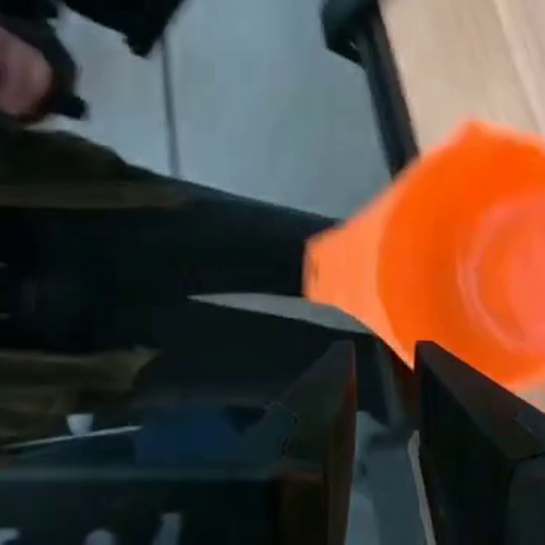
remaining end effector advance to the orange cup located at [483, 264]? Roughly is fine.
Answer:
Roughly 0.10 m
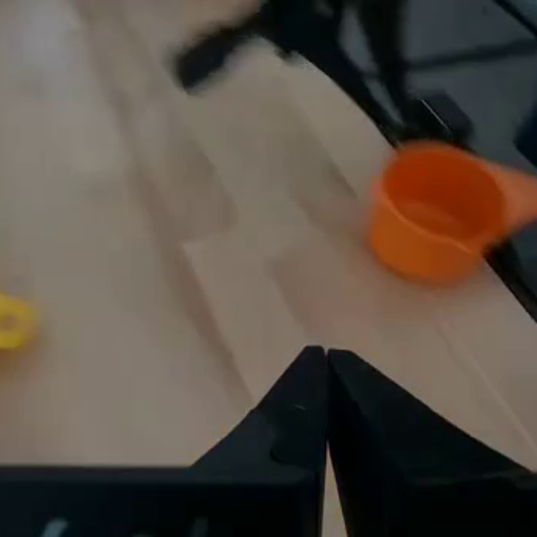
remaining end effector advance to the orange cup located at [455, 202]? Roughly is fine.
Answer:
Roughly 0.26 m
